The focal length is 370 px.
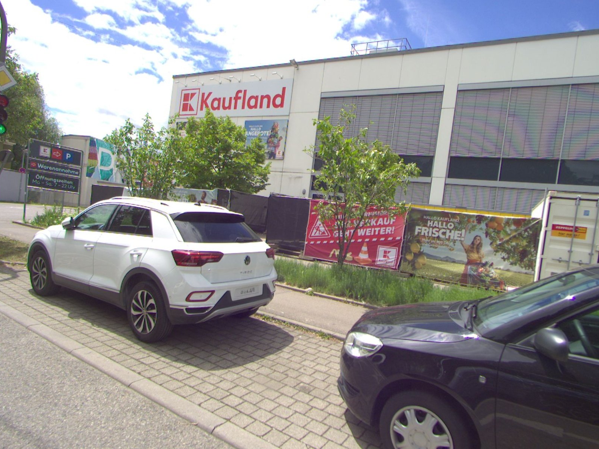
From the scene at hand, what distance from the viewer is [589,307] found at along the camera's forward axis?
201cm

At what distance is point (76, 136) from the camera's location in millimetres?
55317

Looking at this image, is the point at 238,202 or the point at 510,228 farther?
the point at 238,202

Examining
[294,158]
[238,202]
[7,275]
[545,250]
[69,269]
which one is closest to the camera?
[69,269]

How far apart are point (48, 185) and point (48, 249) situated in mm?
13046

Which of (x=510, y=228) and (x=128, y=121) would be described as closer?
(x=510, y=228)

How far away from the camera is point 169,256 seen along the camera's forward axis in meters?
3.97

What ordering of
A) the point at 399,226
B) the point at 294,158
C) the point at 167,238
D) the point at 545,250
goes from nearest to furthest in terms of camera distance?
the point at 167,238, the point at 545,250, the point at 399,226, the point at 294,158

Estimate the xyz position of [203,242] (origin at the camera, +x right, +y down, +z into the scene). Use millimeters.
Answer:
(-1070, 191, 4096)

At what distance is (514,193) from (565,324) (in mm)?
18450

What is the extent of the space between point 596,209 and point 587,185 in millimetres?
9580

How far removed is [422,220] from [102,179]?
5833cm

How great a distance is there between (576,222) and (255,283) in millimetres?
8987

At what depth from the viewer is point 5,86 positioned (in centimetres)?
795

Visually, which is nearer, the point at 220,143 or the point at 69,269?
the point at 69,269

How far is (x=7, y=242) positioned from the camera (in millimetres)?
9933

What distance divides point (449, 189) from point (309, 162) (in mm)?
8546

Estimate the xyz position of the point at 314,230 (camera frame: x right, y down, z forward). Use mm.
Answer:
(538, 201, 13329)

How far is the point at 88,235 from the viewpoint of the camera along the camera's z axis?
4845 millimetres

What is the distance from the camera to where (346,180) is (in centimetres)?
717

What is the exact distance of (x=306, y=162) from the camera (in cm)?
2360

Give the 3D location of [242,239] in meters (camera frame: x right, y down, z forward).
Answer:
(-0.70, 0.18, 4.55)

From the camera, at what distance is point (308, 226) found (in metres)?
13.4
